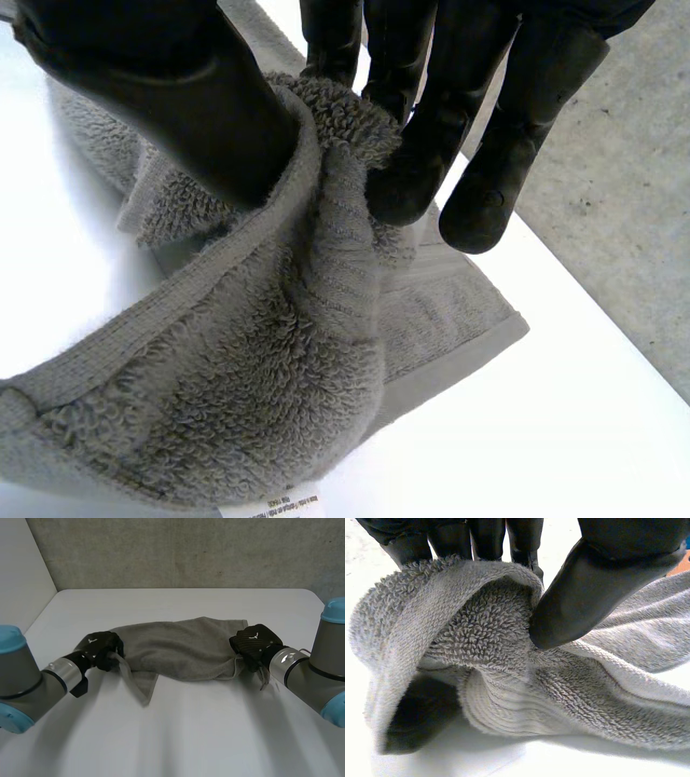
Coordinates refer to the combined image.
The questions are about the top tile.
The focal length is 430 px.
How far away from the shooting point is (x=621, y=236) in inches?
21.41

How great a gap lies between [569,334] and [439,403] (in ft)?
0.81

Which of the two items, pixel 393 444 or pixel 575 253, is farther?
pixel 575 253

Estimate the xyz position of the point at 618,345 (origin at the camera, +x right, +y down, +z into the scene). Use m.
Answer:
(0.347, 0.113, 0.526)

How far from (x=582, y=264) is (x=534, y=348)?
22.6cm

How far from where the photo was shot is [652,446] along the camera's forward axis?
0.42 meters

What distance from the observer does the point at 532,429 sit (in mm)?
348

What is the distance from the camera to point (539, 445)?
0.34 meters

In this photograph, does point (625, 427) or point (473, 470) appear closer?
point (473, 470)

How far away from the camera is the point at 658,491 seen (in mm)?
377

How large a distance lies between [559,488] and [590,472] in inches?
1.88

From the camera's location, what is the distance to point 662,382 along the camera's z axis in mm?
526

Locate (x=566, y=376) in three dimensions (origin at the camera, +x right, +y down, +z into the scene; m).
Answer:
(0.224, 0.120, 0.419)

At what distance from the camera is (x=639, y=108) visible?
51.2cm

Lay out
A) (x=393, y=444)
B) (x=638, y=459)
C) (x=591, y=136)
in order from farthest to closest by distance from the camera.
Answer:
1. (x=591, y=136)
2. (x=638, y=459)
3. (x=393, y=444)

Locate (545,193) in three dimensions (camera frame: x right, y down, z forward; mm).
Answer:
(286, -87, 594)

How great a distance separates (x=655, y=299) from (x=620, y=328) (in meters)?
0.06

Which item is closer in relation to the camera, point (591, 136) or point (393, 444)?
point (393, 444)

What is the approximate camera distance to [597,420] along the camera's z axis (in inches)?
15.76

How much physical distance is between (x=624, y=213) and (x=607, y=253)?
0.186 feet

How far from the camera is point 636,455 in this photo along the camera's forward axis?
0.39 metres

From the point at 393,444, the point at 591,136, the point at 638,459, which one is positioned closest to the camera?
the point at 393,444

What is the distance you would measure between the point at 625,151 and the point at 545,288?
203 mm
